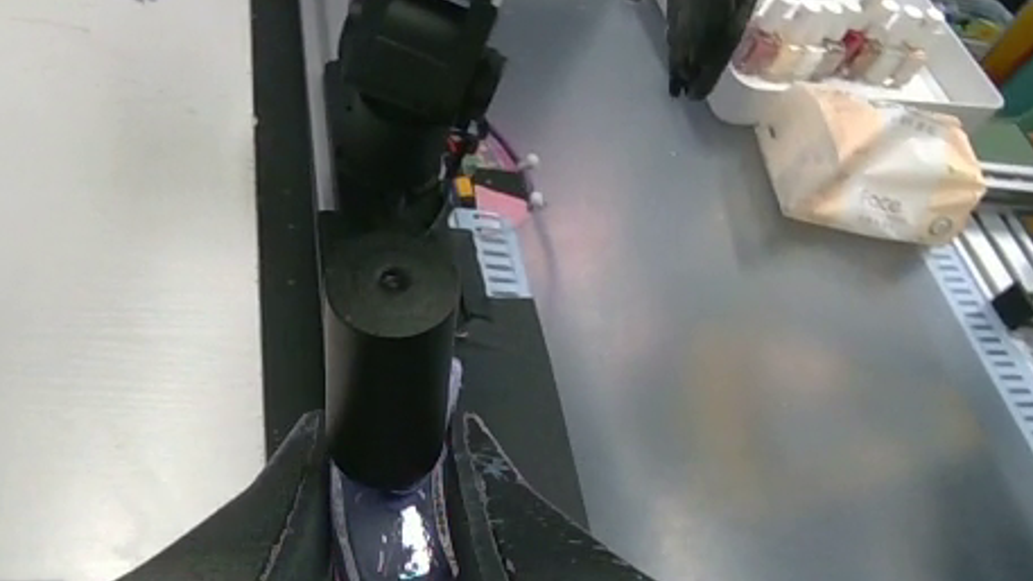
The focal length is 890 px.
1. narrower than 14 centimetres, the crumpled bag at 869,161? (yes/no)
yes
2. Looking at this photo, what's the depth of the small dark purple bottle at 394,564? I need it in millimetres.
119 millimetres
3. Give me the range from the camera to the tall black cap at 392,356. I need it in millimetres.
97 millimetres
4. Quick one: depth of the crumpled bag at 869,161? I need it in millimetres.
627 millimetres
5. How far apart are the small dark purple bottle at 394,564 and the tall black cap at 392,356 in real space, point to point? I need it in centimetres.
3.6 centimetres
